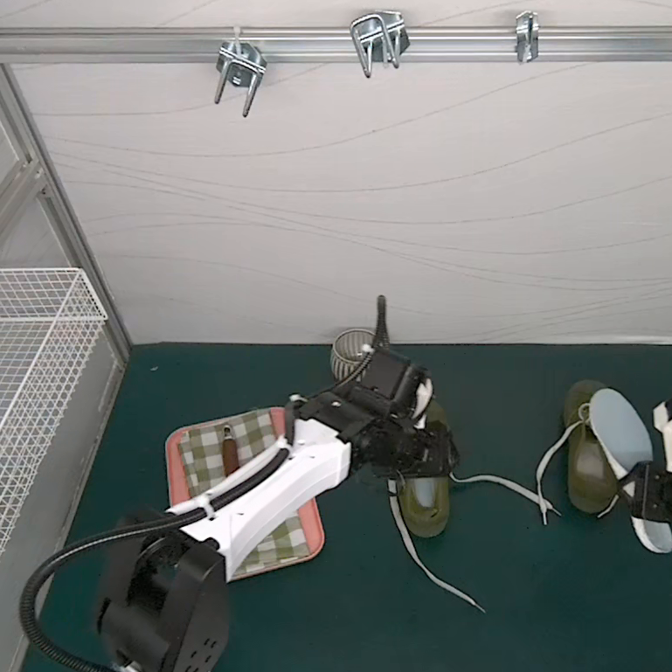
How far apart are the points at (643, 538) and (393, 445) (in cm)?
31.0
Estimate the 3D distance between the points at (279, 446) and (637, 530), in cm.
43.9
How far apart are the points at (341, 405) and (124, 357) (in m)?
0.76
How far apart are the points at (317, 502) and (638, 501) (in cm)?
50.1
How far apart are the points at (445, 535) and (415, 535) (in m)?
0.05
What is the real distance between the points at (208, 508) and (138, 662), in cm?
12.9
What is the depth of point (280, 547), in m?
0.96
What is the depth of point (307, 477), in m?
0.57
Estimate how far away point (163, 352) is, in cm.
124.2
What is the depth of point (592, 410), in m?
0.86
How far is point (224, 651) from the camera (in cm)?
52.2
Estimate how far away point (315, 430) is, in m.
0.62
